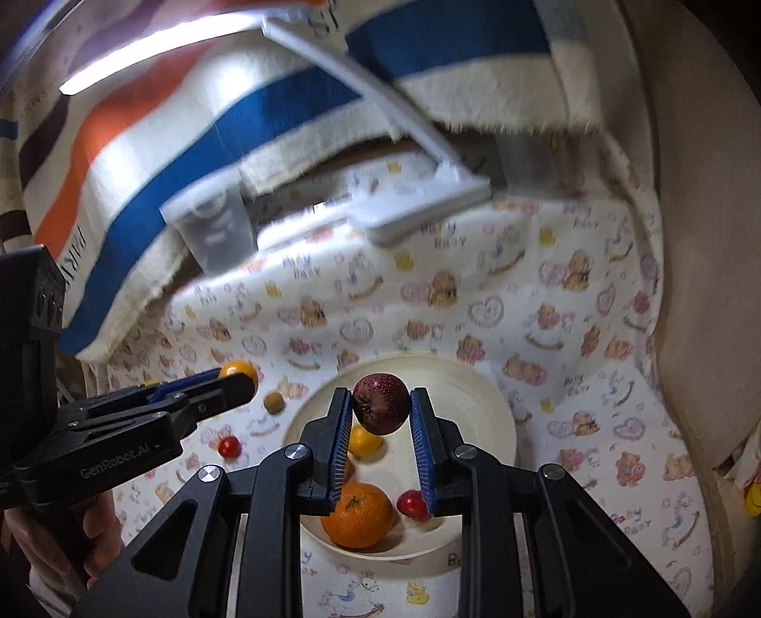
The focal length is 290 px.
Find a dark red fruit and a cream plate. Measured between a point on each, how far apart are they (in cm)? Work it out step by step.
Dark red fruit: at (381, 395), depth: about 11.5 cm
Cream plate: at (463, 398), depth: about 24.9 cm
Offset across the image: about 8.4 cm
Depth offset = 24.9 - 11.5 = 13.4 cm
Distance = sqrt(offset across the image^2 + depth offset^2) = sqrt(8.4^2 + 13.4^2) = 15.8 cm
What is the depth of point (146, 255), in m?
0.260
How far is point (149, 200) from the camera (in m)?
0.244
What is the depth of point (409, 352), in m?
0.308
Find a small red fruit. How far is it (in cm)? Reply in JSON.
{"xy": [228, 449], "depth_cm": 25.8}
